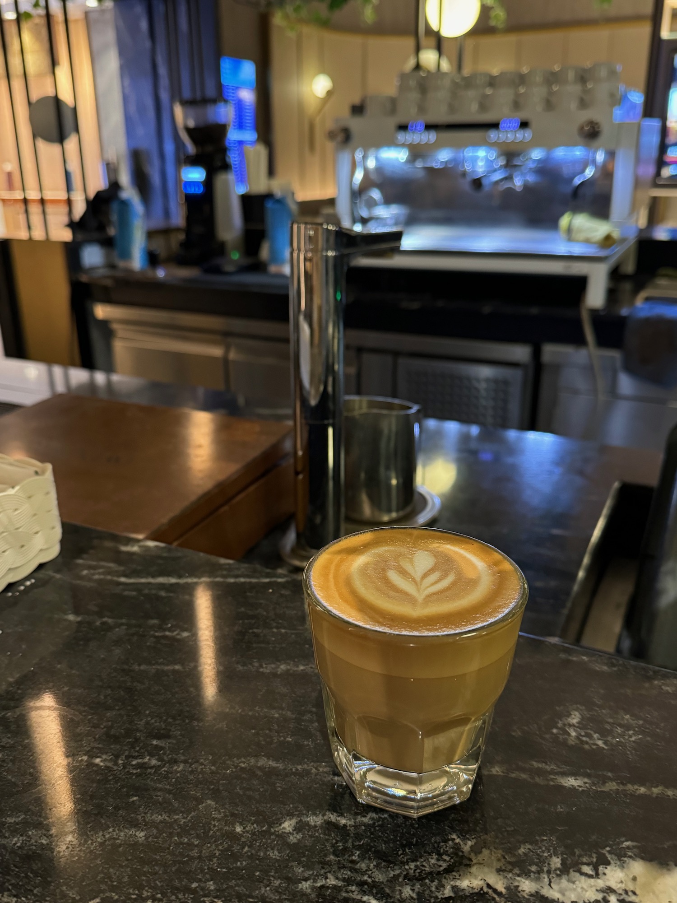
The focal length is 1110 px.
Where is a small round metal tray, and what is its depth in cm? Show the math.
Position in the image: (412, 518)
Endpoints: (280, 552), (441, 504)
Size in pixels = √((441 − 280)² + (552 − 504)²) = 168 px
Actual size ≈ 9.8 cm
Distance = focal length × actual size ÷ size in pixels = 1110 × 9.8 ÷ 168 = 64.8 cm
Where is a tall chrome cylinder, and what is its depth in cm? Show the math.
Position in the image: (321, 371)
Endpoints: (310, 550), (326, 225)
Size in pixels = √((326 − 310)² + (550 − 225)²) = 325 px
Actual size ≈ 16.7 cm
Distance = focal length × actual size ÷ size in pixels = 1110 × 16.7 ÷ 325 = 57.0 cm
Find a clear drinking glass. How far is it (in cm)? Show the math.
Position in the image: (409, 700)
Endpoints: (406, 527), (411, 814)
Size in pixels = √((411 − 406)² + (814 − 527)²) = 287 px
Actual size ≈ 10.8 cm
Distance = focal length × actual size ÷ size in pixels = 1110 × 10.8 ÷ 287 = 41.8 cm
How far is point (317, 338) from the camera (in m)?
0.567
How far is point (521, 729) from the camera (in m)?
0.459
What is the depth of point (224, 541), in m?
0.634
